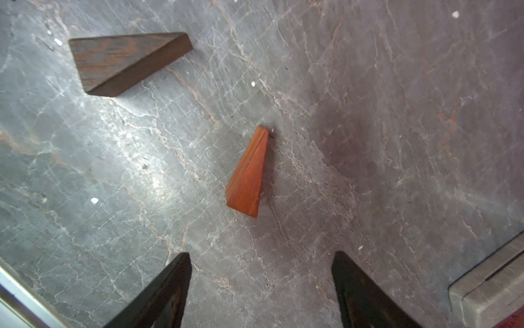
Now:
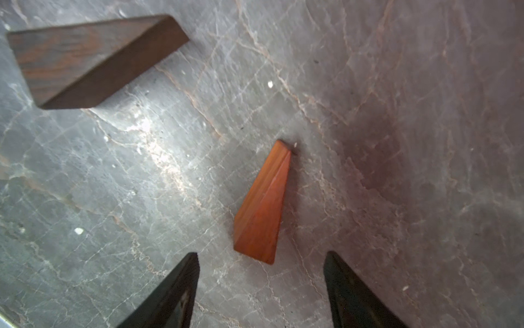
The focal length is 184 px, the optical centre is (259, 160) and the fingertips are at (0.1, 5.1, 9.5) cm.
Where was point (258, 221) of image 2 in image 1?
[245, 182]
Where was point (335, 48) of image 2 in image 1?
[299, 59]
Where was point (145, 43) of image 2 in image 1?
[165, 50]
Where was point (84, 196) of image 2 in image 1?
[101, 170]
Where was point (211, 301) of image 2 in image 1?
[205, 262]
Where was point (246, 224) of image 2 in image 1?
[236, 185]
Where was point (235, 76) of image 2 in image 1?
[226, 76]
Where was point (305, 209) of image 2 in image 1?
[281, 182]
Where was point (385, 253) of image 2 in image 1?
[343, 218]
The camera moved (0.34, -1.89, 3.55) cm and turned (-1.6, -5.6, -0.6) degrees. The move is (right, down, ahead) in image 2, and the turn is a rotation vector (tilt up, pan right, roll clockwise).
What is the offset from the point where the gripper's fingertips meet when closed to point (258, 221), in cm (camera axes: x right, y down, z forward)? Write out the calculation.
In image 1: (245, 182)
Lens distortion: small
With the camera's turn undone = (245, 182) rotated by (1.6, 5.6, 0.6) degrees = (263, 177)
Shift in y = 177 - 221 = -44 px
Pixels from centre = 177 - 160 = 17 px
Depth = (focal length * move down - pixels from centre * move ahead) / shift = (184 * (-1.89) - 17 * 3.55) / (-44) = (-347.76 - 60.35) / (-44) = -408.11 / (-44) = 9.3 cm
Right of the camera ~ 0.0 cm
Down from the camera ~ 2.8 cm
Offset = (right, down, depth) - fingertips = (0.0, 2.8, 9.3) - (0.1, 5.1, 9.5) = (-0.1, -2.3, -0.2) cm
Between the fingers? no
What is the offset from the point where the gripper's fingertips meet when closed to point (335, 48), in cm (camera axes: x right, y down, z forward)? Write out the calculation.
In image 1: (299, 59)
Lens distortion: small
With the camera's turn undone = (299, 59) rotated by (1.6, 5.6, 0.6) degrees = (320, 50)
Shift in x = 320 - 335 = -15 px
Pixels from centre = 320 - 259 = 61 px
Depth = (focal length * move right - pixels from centre * move ahead) / shift = (184 * 0.34 - 61 * 3.55) / (-15) = (62.56 - 216.55) / (-15) = -153.99 / (-15) = 10.3 cm
Right of the camera ~ 4.3 cm
Down from the camera ~ -5.8 cm
Offset = (right, down, depth) - fingertips = (4.3, -5.8, 10.3) - (0.1, 5.1, 9.5) = (4.2, -10.9, 0.8) cm
Between the fingers? no
